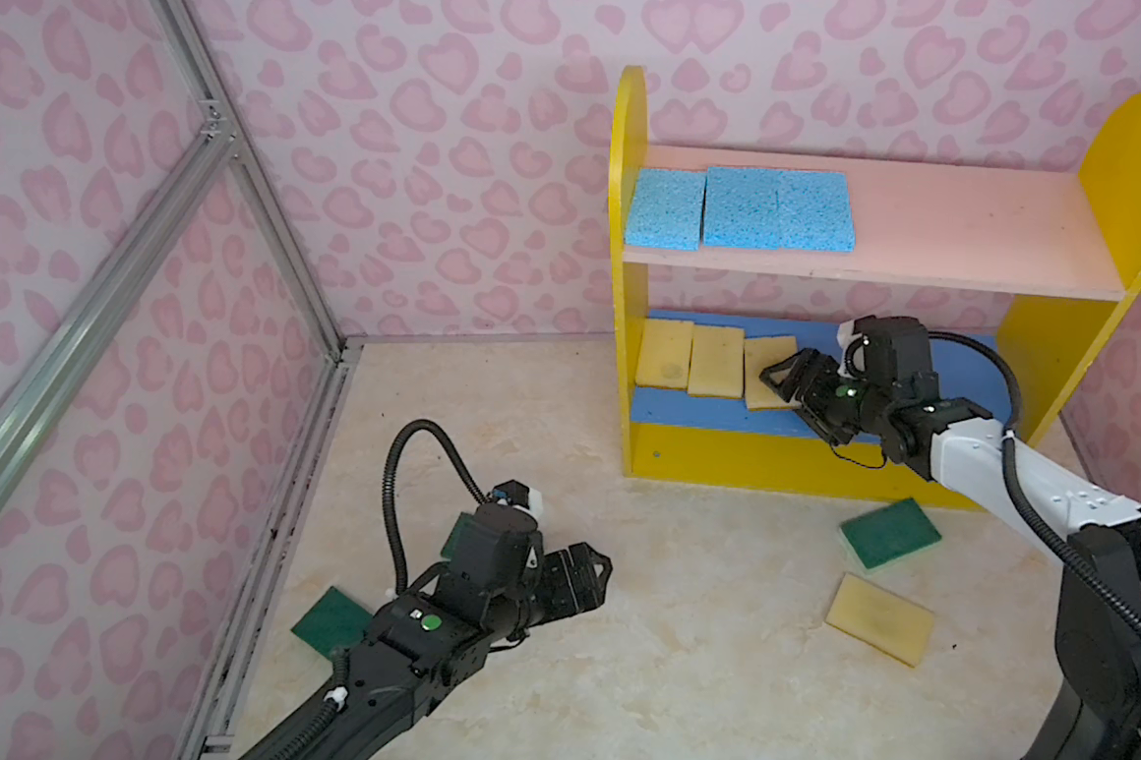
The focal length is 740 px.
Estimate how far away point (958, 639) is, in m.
0.90
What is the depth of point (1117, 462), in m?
1.08
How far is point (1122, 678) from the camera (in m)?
0.48
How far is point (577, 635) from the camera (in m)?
0.91
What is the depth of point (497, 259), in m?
1.14
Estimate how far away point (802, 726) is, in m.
0.84
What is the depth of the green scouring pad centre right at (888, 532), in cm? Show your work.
Edges: (850, 547), (927, 516)
Real size ≈ 11.5 cm
Size in pixels = √((927 - 850)² + (547 - 516)²) = 83 px
Depth = focal length · real size / size in pixels = 740 · 11.5 / 83 = 102.5 cm
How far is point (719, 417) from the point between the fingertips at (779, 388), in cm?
8.4
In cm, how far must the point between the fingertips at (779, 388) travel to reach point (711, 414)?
9.3
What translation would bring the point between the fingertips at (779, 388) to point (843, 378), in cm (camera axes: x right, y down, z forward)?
5.5, -1.1, -9.7
